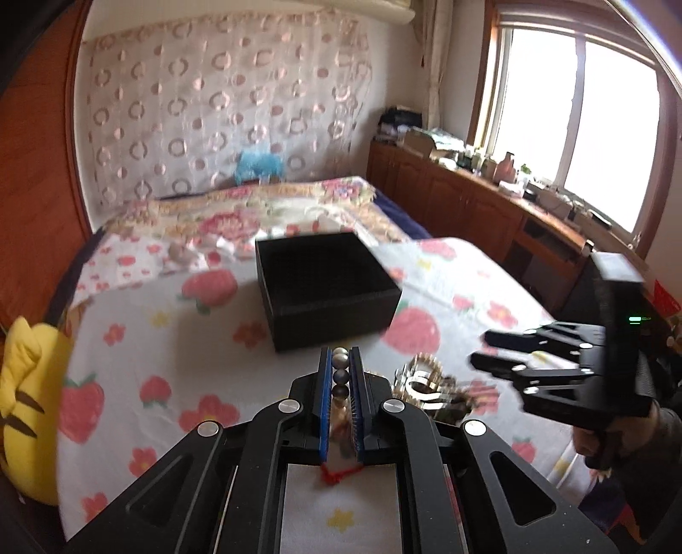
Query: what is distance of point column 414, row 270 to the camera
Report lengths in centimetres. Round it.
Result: 39 centimetres
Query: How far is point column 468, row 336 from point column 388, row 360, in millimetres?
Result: 115 millimetres
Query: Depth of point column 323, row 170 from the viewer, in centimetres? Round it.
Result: 203 centimetres
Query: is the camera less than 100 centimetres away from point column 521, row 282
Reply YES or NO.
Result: NO
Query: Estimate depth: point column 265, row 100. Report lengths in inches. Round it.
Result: 59 inches
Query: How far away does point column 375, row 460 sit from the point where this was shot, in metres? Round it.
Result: 0.06 metres
